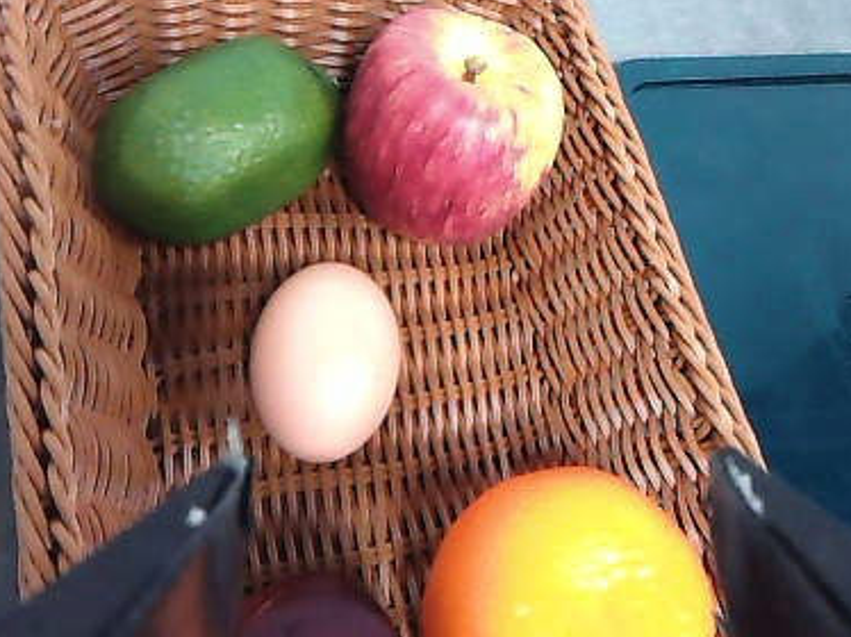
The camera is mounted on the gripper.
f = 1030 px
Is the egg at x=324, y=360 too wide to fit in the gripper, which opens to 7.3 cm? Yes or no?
No
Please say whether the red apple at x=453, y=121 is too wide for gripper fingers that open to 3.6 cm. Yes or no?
Yes
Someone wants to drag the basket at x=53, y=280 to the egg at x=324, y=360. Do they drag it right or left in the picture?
Right
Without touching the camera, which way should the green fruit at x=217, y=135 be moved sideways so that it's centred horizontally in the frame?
Right
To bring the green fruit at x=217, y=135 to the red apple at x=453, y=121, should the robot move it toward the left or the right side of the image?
Right
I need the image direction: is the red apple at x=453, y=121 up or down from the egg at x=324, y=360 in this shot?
Up
